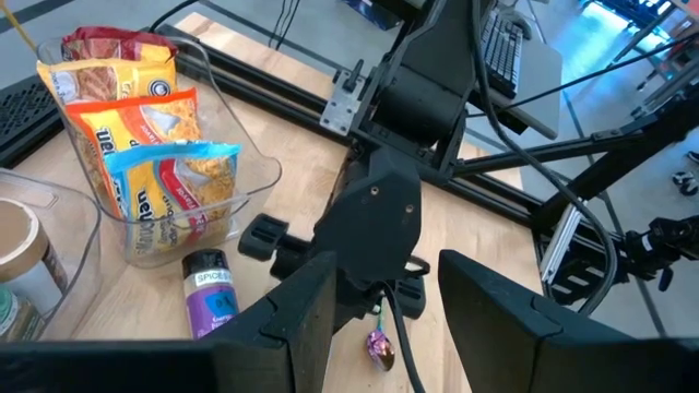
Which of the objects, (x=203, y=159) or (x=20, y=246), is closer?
(x=20, y=246)

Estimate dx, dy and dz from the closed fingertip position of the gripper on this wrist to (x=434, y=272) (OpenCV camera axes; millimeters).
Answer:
(108, 86, 403)

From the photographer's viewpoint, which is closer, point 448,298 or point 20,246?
point 448,298

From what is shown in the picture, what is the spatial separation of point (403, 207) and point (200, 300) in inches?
9.05

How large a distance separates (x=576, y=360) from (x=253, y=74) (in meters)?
0.627

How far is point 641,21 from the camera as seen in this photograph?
422.3cm

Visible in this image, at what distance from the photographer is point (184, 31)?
615mm

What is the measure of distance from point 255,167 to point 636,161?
1.779ft

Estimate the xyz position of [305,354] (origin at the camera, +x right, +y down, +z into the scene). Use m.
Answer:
(-0.009, 0.030, 0.068)

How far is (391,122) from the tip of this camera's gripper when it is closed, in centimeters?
16.5

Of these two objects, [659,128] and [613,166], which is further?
[613,166]

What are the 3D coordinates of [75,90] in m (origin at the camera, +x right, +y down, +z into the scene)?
(-0.273, -0.109, 0.345)

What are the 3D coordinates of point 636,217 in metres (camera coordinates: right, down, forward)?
(2.123, 0.131, 2.617)

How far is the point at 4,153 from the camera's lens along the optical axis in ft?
1.192

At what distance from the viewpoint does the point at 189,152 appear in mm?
326

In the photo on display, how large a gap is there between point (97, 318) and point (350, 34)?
2757 millimetres

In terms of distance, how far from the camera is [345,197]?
20.7 centimetres

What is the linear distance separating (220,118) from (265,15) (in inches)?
87.63

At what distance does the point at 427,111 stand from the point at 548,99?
785 mm

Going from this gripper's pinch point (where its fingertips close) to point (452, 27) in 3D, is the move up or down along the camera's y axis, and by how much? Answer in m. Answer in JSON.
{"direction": "up", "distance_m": 0.139}

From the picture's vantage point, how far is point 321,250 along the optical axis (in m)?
0.218

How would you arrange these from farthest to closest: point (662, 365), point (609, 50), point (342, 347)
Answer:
point (609, 50) → point (342, 347) → point (662, 365)

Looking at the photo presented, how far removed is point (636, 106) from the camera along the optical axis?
388.9 cm

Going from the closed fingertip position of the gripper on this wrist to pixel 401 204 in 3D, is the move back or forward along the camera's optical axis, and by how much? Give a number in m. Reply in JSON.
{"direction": "forward", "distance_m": 0.097}

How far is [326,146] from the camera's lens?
585mm

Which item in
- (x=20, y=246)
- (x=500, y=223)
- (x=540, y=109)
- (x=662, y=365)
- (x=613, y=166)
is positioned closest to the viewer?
(x=662, y=365)

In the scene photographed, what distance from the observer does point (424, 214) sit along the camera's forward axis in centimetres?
57.7
